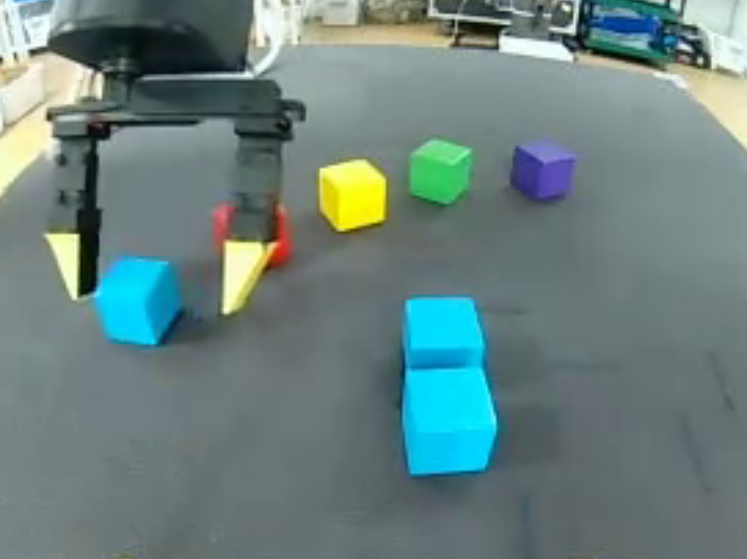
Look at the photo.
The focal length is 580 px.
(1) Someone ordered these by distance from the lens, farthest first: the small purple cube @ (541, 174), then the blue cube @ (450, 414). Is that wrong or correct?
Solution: correct
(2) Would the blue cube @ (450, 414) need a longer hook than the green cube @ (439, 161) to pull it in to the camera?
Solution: no
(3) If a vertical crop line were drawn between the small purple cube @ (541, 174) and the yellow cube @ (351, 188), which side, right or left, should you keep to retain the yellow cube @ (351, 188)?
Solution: left
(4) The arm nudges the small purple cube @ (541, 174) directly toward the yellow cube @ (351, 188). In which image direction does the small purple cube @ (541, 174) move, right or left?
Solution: left
